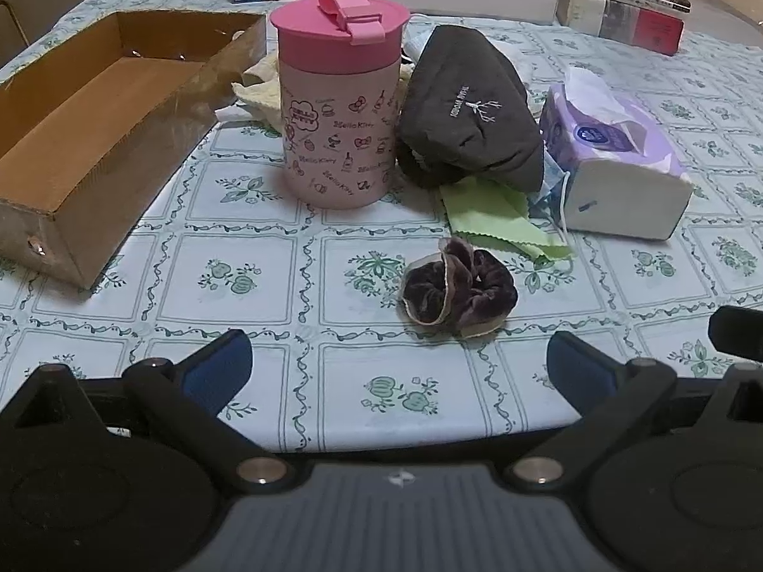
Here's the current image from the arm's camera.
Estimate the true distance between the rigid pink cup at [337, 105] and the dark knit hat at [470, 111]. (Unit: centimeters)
It's about 9.6 centimetres.

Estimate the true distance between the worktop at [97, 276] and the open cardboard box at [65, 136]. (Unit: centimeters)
It's about 20.4 centimetres.

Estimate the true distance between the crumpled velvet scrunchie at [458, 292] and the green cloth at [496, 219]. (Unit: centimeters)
It's about 9.3 centimetres.

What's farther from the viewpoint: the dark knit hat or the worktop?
That would be the dark knit hat.

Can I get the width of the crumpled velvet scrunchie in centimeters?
Just about 6.3 centimetres.

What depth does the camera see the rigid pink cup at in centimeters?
Maybe 28.7 centimetres.

